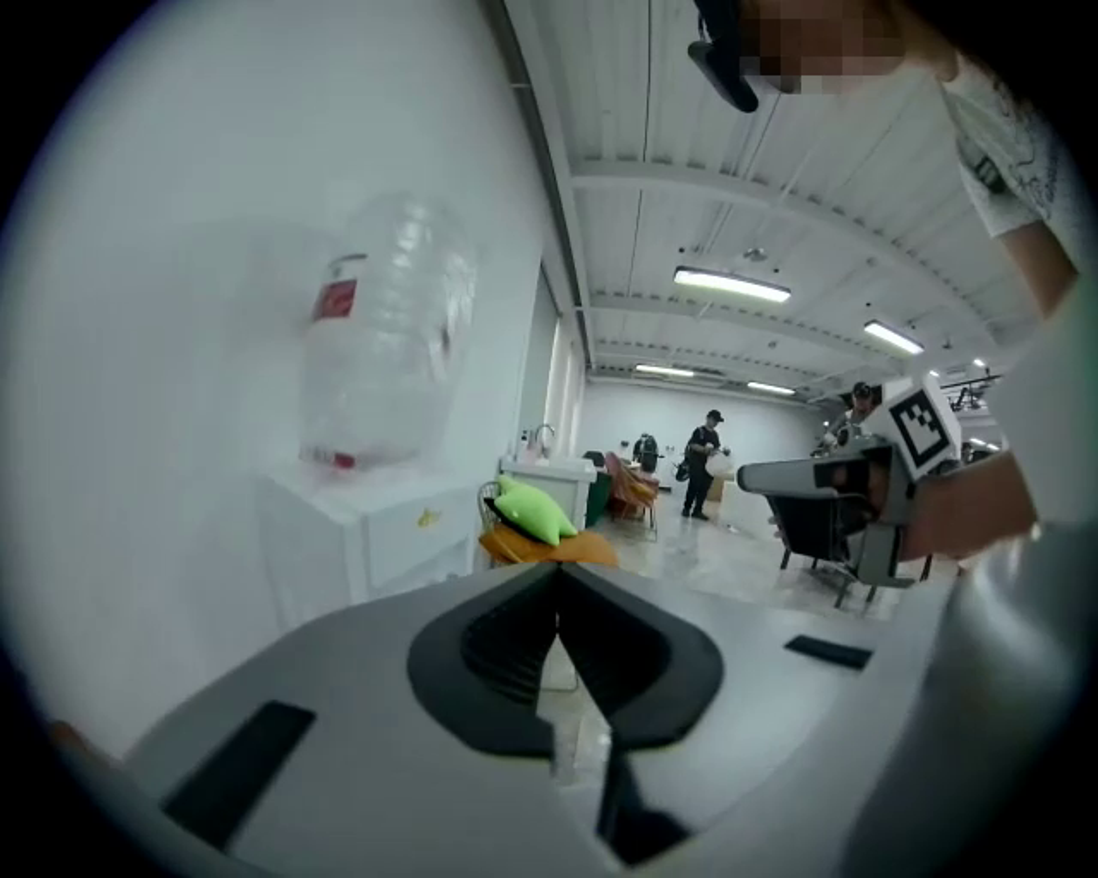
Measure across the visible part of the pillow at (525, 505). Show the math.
Physical size ≈ 33.1 cm
Endpoints: (501, 489), (571, 536)
Apparent size = √((571 − 501)² + (536 − 489)²) = 84 px
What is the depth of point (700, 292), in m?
2.636
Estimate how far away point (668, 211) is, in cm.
158.7
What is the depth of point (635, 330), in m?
4.009
